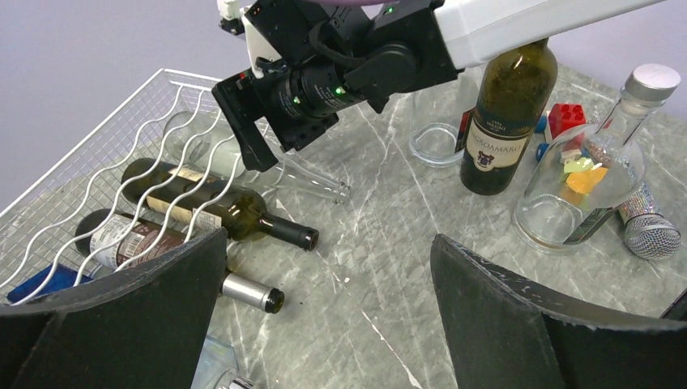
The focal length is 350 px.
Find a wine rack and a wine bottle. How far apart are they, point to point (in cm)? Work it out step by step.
Wine rack: pixel (41, 211), depth ≈ 57.6 cm
Wine bottle: pixel (521, 73), depth ≈ 35.5 cm
Offset in the image plane ≈ 70.1 cm
Depth offset = 57.6 - 35.5 = 22.1 cm
Distance = √(offset in the image plane² + depth offset²) = √(70.1² + 22.1²) = 73.5 cm
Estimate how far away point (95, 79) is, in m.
0.545
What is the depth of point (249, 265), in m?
0.482
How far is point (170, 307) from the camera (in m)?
0.098
